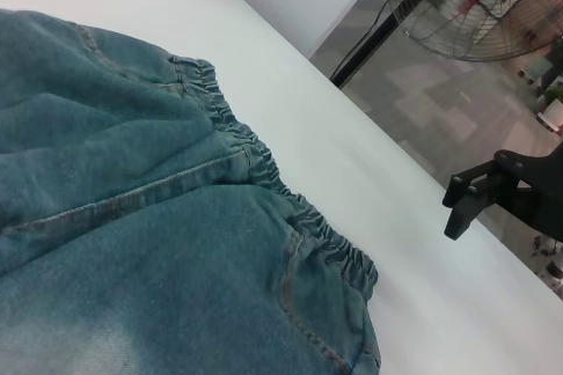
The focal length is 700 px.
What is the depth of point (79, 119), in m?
0.402
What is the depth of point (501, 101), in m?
3.591
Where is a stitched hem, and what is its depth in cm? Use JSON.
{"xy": [195, 73], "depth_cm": 57.2}
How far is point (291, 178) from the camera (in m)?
0.581
